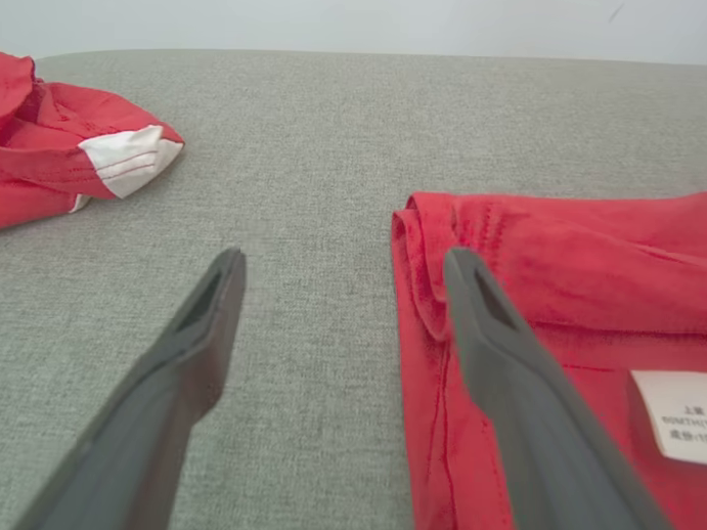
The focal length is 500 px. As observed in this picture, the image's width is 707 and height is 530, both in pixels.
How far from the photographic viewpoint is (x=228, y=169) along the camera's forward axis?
9.77 inches

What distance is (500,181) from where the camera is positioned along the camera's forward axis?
0.239m

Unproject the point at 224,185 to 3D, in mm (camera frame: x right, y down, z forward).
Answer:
(-62, -38, 238)

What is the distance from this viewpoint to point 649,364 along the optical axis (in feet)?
0.527

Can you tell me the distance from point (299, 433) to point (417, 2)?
1.668ft

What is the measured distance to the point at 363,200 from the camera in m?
0.230

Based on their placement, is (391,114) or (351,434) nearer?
(351,434)

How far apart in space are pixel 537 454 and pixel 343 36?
55.9 cm

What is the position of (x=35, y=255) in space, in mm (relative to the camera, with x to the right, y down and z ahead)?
(-137, -4, 207)

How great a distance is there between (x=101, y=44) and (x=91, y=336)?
0.519 m

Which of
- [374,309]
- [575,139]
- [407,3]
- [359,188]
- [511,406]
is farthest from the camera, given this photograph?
[407,3]

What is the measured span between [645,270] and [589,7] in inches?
19.25

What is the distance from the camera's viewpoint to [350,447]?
153mm

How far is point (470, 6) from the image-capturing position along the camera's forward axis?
528 mm

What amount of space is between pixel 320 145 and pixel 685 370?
0.188 meters

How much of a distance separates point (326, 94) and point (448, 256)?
0.237 m

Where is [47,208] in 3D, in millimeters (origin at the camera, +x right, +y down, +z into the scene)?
(-137, -25, 216)

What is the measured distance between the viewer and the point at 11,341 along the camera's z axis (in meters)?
0.177

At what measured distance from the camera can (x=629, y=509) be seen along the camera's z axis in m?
0.061

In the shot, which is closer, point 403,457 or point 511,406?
point 511,406

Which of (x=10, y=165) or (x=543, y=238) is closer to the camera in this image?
(x=543, y=238)

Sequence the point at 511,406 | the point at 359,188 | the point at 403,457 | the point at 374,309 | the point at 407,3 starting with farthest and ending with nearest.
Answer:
the point at 407,3 → the point at 359,188 → the point at 374,309 → the point at 403,457 → the point at 511,406

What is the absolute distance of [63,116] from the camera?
0.802 feet
